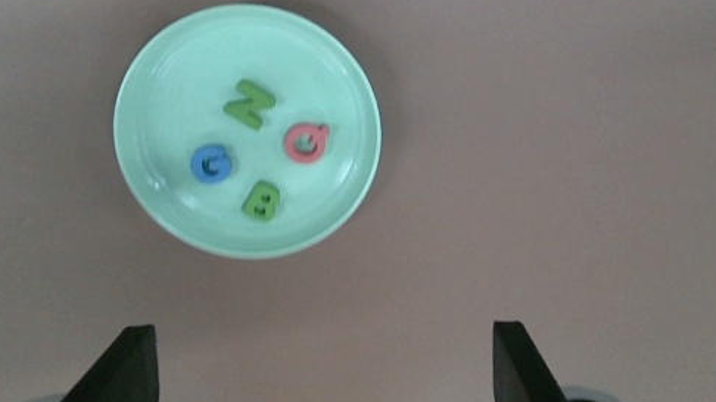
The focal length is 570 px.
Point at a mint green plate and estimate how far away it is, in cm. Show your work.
Position in the image: (177, 87)
Edge pixels: (129, 72), (366, 191)
Apparent span = sqrt((366 - 129)^2 + (191 - 72)^2) = 265 px
Physical span ≈ 19.6 cm
Distance = focal length * physical span / apparent span = 570 * 19.6 / 265 = 42.2 cm
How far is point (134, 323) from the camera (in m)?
0.497
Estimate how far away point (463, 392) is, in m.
0.539
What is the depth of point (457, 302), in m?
0.509
